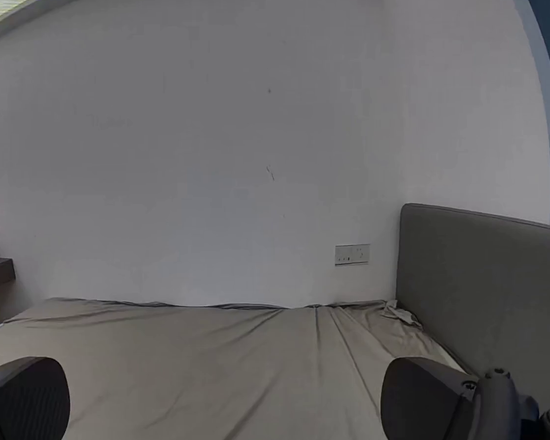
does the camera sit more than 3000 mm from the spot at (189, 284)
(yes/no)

No.

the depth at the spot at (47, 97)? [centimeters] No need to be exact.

112 cm.

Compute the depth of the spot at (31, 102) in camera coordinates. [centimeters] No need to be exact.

111 cm.

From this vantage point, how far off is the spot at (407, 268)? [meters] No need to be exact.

1.24 m.

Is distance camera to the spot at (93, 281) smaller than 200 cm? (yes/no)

Yes.

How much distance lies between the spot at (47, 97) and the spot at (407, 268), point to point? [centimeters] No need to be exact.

210 cm.

